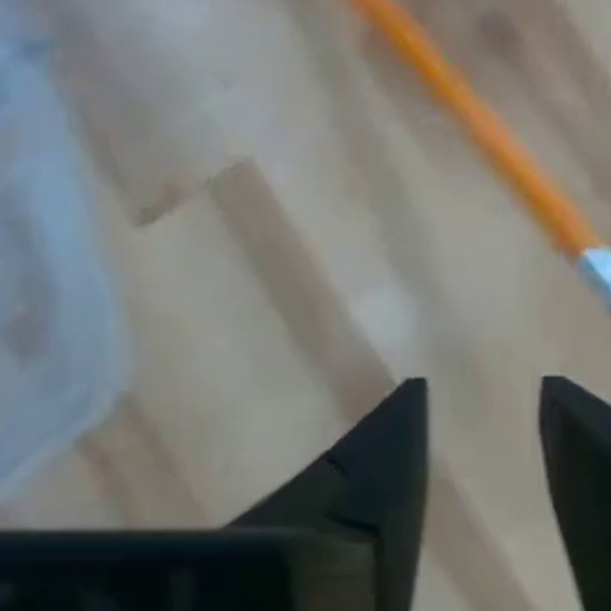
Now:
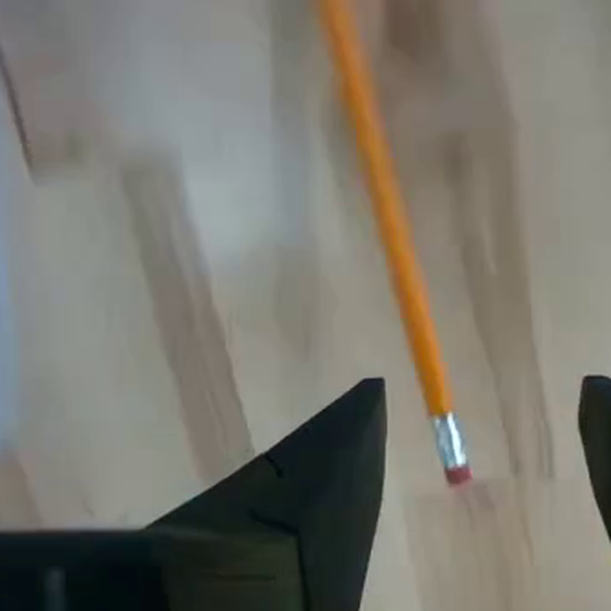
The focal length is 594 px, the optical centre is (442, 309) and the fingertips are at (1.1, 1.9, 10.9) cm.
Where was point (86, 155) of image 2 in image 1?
[182, 196]
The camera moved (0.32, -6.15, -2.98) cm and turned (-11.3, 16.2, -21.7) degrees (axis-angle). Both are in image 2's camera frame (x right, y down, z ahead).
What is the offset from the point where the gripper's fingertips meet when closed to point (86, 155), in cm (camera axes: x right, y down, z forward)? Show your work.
In image 1: (182, 196)
Lens distortion: small
Without the rotation = (182, 196) rotated by (11.3, -16.2, 21.7) degrees = (24, -117)
Parallax in y = -117 − 155 = -272 px
Pixels from centre = -117 − 309 = -426 px
Depth = (focal length × move down − pixels from centre × move ahead) / parallax = (594 × (-6.15) − (-426) × (-2.98)) / (-272) = (-3653.1 − 1269.48) / (-272) = -4922.58 / (-272) = 18.1 cm
Right of the camera ≈ -11.0 cm
Down from the camera ≈ -4.8 cm
Offset = (right, down, depth) − fingertips = (-11.0, -4.8, 18.1) − (1.1, 1.9, 10.9) = (-12.1, -6.7, 7.2) cm
Between the fingers? no
